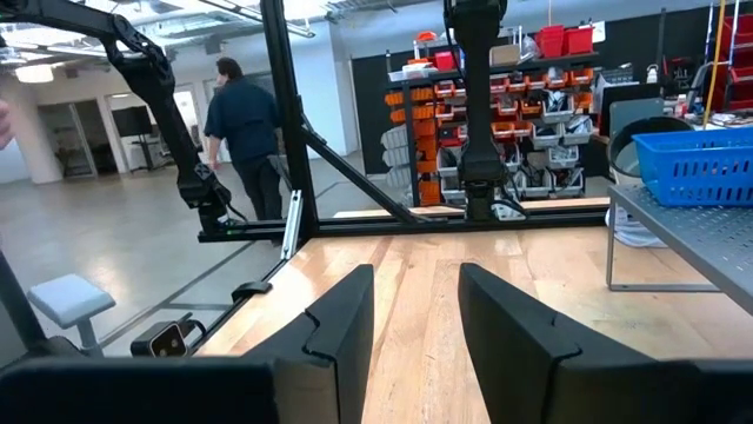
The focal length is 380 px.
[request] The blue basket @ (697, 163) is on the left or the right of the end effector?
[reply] right
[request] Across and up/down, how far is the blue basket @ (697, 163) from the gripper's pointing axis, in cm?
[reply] right by 28.2, then down by 2.3
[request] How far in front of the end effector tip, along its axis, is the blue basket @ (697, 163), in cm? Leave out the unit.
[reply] 24.5
